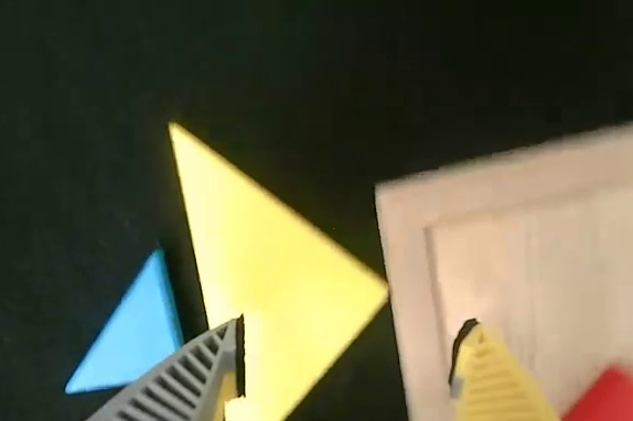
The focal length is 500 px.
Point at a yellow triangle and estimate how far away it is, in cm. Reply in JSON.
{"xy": [259, 287], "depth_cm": 13.6}
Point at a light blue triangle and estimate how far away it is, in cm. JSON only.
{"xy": [131, 332], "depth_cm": 13.9}
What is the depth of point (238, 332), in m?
0.118
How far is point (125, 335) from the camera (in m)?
0.139
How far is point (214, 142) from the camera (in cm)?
12.6
